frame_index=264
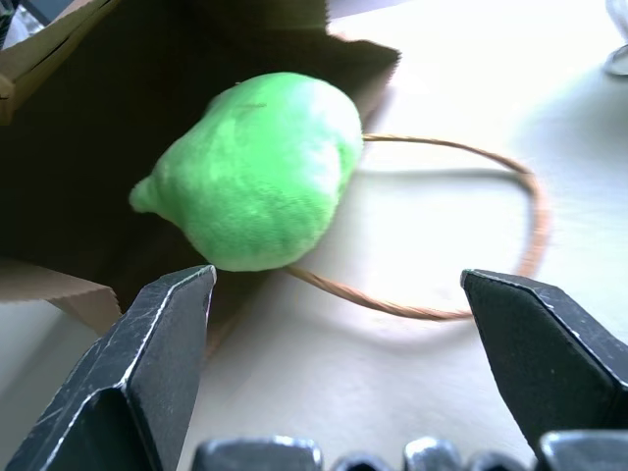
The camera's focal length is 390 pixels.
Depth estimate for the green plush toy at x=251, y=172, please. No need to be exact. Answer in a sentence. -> I'd say 135 mm.
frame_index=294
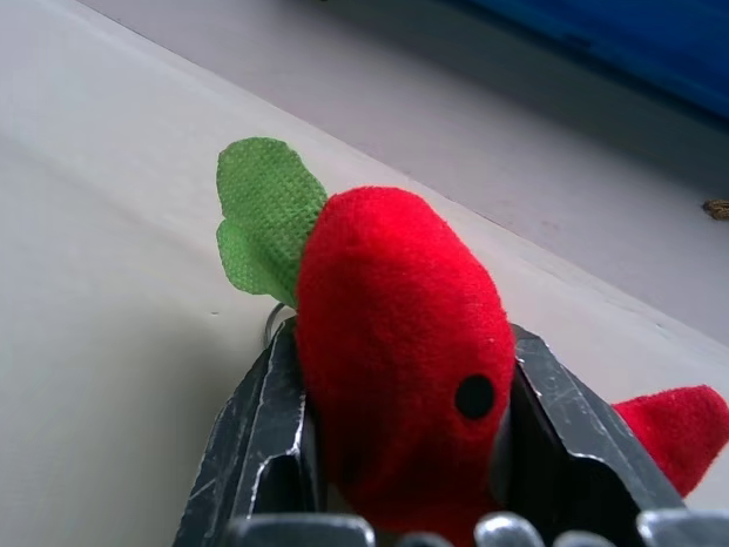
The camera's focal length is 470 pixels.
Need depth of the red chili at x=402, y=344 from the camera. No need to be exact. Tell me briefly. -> Depth: 60 mm.
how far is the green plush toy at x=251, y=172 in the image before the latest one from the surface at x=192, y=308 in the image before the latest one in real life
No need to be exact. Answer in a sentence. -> My estimate is 64 mm.
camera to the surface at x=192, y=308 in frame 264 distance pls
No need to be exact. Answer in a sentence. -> I'd say 83 mm.
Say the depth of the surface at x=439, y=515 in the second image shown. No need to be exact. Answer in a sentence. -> It's roughly 69 mm from the lens.
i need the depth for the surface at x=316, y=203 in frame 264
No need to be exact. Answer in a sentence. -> The surface at x=316, y=203 in frame 264 sits about 135 mm away.
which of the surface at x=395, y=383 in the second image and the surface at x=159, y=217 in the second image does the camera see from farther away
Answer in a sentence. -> The surface at x=159, y=217 in the second image lies farther out.
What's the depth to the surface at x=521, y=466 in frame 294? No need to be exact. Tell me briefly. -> Estimated at 67 mm.
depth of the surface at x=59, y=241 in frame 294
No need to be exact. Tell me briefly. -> Maybe 112 mm.
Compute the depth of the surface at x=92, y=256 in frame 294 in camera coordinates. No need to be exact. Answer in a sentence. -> I'd say 112 mm.
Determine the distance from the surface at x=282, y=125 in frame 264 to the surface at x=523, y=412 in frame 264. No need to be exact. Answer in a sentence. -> I'd say 114 mm.
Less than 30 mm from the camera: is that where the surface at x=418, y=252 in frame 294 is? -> No
